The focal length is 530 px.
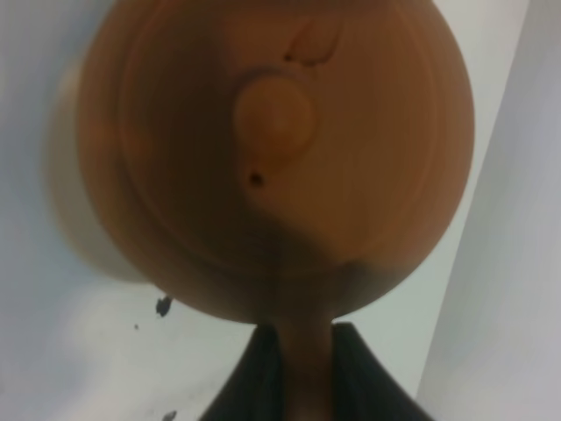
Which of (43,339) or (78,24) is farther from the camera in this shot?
(43,339)

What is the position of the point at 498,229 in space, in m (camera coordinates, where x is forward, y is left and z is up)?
(0.440, -0.176, -0.014)

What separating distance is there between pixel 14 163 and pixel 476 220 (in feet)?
1.164

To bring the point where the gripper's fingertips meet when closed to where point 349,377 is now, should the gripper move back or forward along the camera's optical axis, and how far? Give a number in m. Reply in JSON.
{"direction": "back", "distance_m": 0.029}

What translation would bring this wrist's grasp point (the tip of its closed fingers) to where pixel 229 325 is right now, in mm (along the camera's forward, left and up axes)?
(144, 29, -26)

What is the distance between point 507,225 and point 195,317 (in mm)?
297

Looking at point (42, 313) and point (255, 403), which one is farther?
point (42, 313)

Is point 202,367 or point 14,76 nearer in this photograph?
point 14,76

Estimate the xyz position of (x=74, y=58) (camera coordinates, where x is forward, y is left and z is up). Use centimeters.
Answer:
(15.9, 6.1, 4.5)

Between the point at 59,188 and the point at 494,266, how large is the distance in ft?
1.235

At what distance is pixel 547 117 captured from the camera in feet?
1.351

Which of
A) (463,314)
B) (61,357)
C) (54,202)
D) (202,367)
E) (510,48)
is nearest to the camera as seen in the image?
(54,202)

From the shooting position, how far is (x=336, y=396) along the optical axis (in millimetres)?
101

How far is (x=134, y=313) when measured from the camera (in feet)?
0.715

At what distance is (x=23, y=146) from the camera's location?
16.0 centimetres

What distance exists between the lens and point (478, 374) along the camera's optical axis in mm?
492

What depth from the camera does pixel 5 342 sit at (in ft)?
0.602

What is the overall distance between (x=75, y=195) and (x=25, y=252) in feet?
0.079

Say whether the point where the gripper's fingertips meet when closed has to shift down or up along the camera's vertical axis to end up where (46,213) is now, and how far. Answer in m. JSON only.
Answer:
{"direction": "up", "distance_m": 0.029}

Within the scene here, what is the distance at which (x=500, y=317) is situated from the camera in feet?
1.525

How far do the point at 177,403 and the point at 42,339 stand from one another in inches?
3.53

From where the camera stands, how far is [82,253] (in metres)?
0.189

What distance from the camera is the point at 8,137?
0.156 meters

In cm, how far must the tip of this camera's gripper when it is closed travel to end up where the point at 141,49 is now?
8.4

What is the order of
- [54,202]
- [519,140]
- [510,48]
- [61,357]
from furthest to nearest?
[519,140], [510,48], [61,357], [54,202]

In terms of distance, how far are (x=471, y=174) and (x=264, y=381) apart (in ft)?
1.068

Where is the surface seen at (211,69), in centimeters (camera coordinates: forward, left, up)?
(14.0, 1.9, 3.7)
